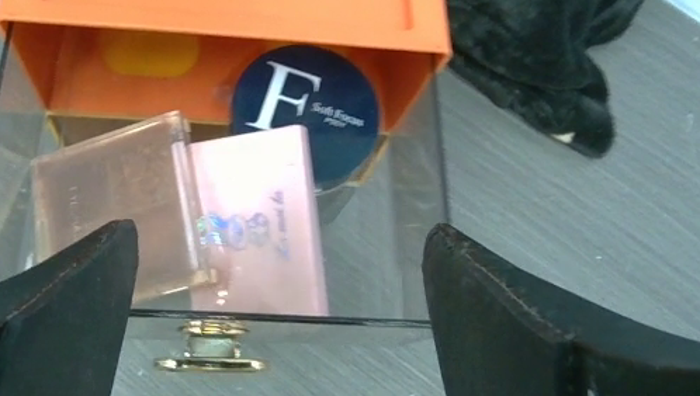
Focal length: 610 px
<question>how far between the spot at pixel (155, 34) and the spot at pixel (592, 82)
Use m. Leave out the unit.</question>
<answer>0.352</answer>
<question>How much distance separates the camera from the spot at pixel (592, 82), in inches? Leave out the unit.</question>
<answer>19.3</answer>
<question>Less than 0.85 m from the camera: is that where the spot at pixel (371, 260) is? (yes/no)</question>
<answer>yes</answer>
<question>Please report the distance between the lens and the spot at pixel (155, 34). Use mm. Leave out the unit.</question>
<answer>278</answer>
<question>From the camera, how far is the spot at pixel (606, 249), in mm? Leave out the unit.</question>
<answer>472</answer>
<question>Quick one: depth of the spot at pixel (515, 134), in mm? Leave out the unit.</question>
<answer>488</answer>
